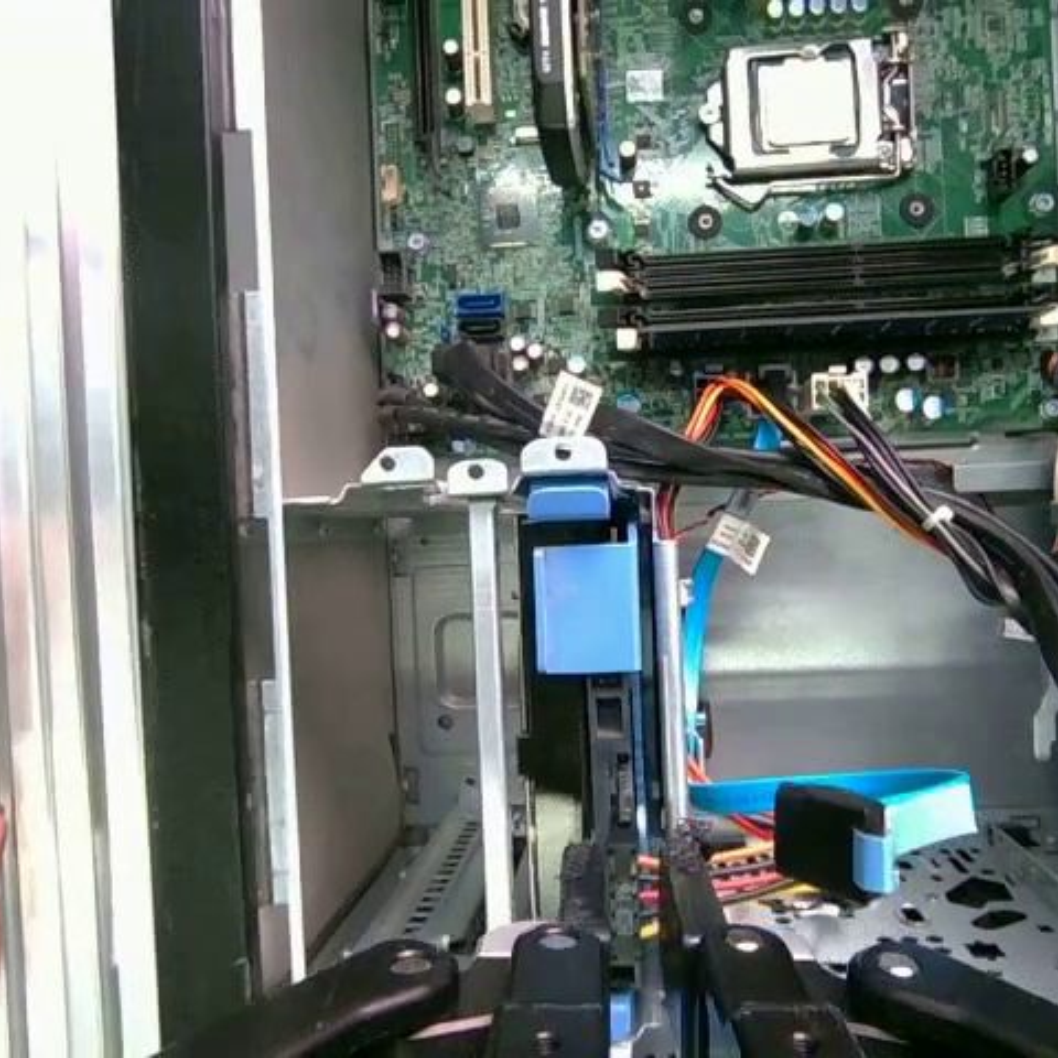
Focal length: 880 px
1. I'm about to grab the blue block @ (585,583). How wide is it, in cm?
2.1 cm.
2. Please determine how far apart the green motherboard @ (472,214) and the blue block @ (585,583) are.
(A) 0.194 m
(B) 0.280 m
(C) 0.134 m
A
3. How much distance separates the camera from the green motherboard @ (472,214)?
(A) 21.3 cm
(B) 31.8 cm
B
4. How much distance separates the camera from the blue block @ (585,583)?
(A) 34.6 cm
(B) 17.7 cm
B
